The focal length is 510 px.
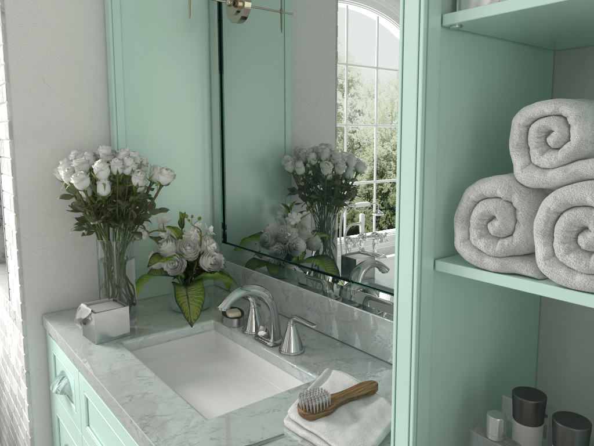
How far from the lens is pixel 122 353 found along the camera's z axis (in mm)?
1604

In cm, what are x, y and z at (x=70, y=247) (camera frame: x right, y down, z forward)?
(-88, 18, 201)

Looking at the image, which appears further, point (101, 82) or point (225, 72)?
point (225, 72)

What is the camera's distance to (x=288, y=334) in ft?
5.25

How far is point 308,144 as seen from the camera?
5.80 ft

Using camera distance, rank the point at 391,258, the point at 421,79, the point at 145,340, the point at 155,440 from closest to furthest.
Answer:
the point at 421,79 < the point at 155,440 < the point at 391,258 < the point at 145,340

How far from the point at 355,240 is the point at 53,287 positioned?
1202 mm

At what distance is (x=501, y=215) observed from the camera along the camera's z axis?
79 centimetres

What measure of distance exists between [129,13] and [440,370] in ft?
5.74

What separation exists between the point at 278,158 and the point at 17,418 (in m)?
1.58

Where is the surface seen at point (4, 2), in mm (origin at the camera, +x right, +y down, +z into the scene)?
(-1022, -695, 1795)

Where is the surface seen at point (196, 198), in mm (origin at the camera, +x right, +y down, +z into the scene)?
(-443, -13, 2260)

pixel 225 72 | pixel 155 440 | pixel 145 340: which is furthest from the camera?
pixel 225 72

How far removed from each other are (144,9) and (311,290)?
4.20ft

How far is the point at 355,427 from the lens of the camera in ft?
3.72

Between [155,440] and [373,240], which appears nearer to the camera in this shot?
[155,440]

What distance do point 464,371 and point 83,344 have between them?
1238mm

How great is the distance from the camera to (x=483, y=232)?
82 cm

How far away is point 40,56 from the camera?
1.88 meters

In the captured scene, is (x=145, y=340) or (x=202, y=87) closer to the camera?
(x=145, y=340)

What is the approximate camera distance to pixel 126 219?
182cm

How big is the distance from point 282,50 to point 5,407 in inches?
84.1

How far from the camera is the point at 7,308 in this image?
217 cm
